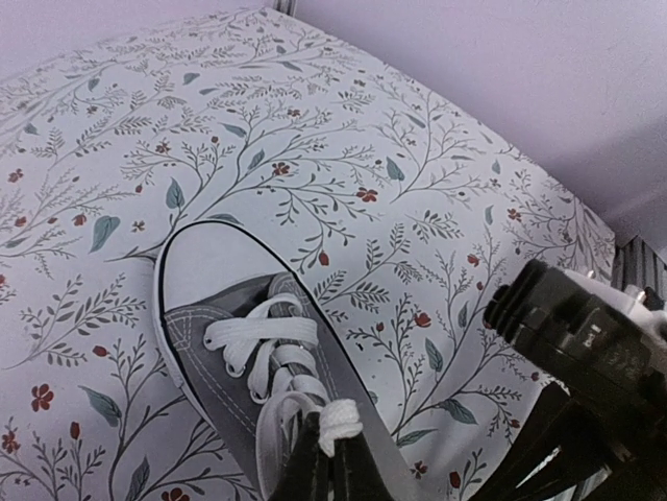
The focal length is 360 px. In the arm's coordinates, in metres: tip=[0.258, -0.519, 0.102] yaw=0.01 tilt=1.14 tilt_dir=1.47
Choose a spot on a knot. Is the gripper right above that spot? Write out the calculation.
Knot: pixel (339, 418)
Where the gripper would land: (288, 453)
Offset right in the image: about -0.001 m
Offset up in the image: about -0.001 m
Image right, in the arm's axes = (cos(yaw), sin(yaw)) = (cos(0.01), sin(0.01)) = (1.000, 0.010)
Image up, in the arm's axes = (-sin(yaw), cos(yaw)) = (-0.010, 1.000)
Move = offset right * image right + offset up * image up = -0.001 * (1.000, 0.010) + (-0.001) * (-0.010, 1.000) = (-0.001, -0.001) m
Target = tip + move = (0.258, -0.519) + (-0.001, -0.001) = (0.257, -0.520) m
Length of the move = sqrt((-0.001)^2 + (-0.001)^2) = 0.001 m
Lined up (within 0.02 m)? 0.001 < 0.02, so yes
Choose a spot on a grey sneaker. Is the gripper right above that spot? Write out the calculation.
Grey sneaker: pixel (251, 349)
Where the gripper would land: (288, 453)
Offset right in the image: about -0.025 m
Offset up in the image: about 0.035 m
Image right, in the arm's axes = (cos(yaw), sin(yaw)) = (cos(0.01), sin(0.01)) = (1.000, 0.010)
Image up, in the arm's axes = (-sin(yaw), cos(yaw)) = (-0.010, 1.000)
Move = offset right * image right + offset up * image up = -0.025 * (1.000, 0.010) + 0.035 * (-0.010, 1.000) = (-0.025, 0.035) m
Target = tip + move = (0.258, -0.519) + (-0.025, 0.035) = (0.233, -0.484) m
Length of the move = sqrt((-0.025)^2 + 0.035^2) = 0.043 m
Lined up (within 0.02 m)? 0.043 >= 0.02, so no
